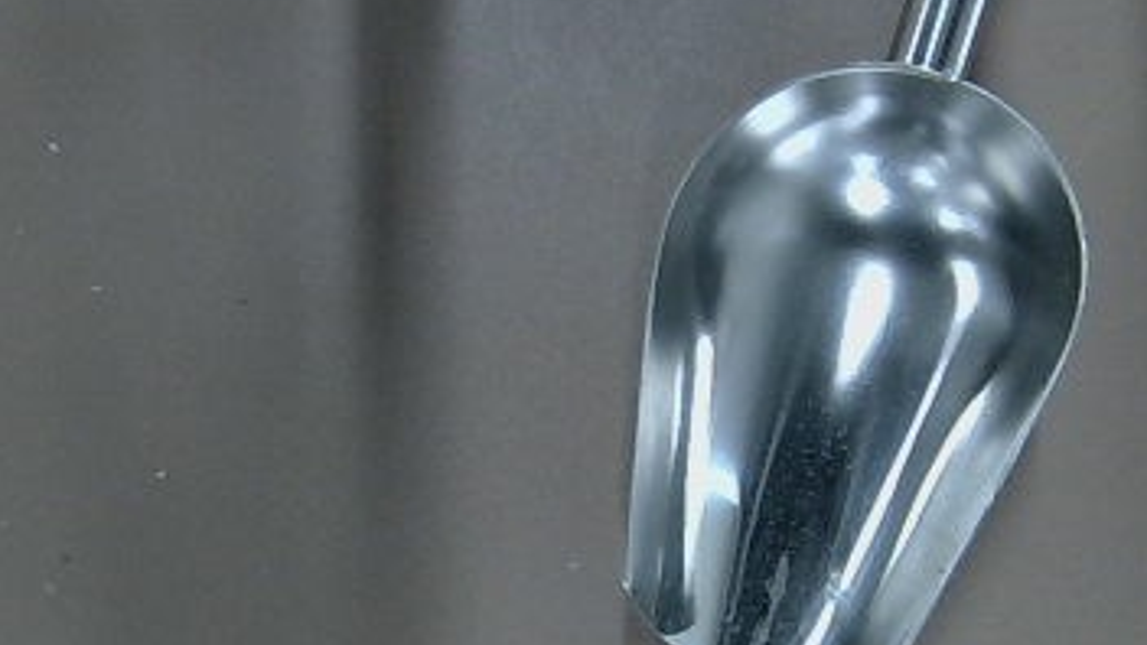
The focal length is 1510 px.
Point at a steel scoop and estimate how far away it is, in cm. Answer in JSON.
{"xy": [855, 418], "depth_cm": 35.8}
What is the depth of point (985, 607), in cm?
38.1
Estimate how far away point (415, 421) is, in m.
0.391
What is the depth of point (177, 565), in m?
0.392
